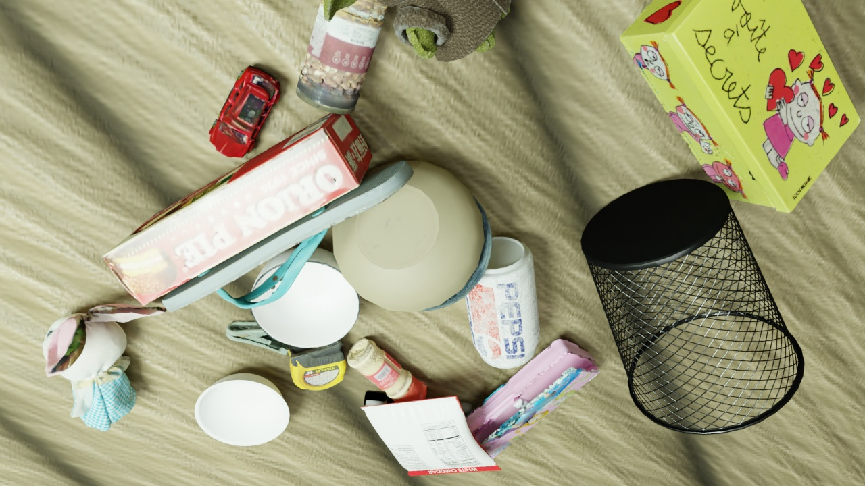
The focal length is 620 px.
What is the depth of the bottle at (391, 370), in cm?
75.6
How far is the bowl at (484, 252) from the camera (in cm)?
64.5
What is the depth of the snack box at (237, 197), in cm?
57.8
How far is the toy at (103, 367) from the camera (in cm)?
69.5
